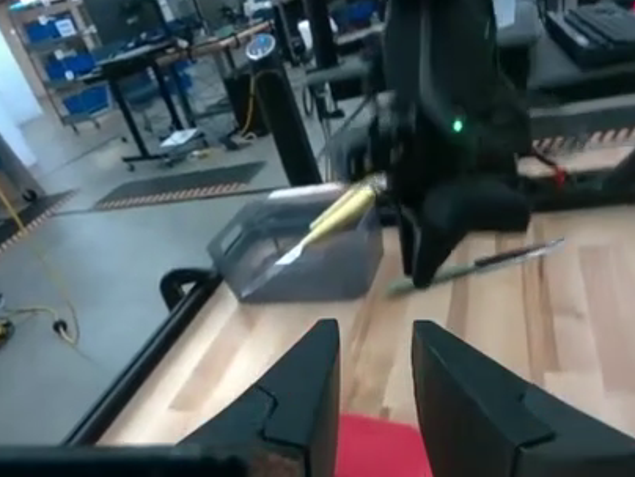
Given 36 feet, is the surface at (227,125) nearer the camera than that? True or false?
=> true
Between the surface at (184,254) and the surface at (561,189), which is nearer the lens?
=> the surface at (561,189)
How far are the surface at (184,254) and the surface at (124,175) from each other?
=> approximately 7.4 feet
